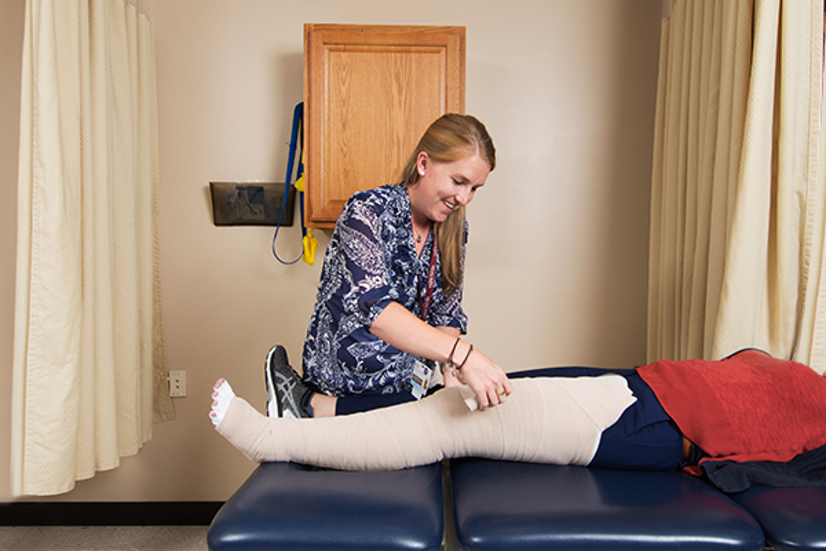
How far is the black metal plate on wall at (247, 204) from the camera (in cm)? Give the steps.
Opposite edges: (210, 203), (296, 203)
True span ≈ 27.4 cm
Span in pixels = 296 - 210 = 86 px
Focal length ≈ 730 px
Distance = focal length * true span / span in pixels = 730 * 27.4 / 86 = 232.6 cm
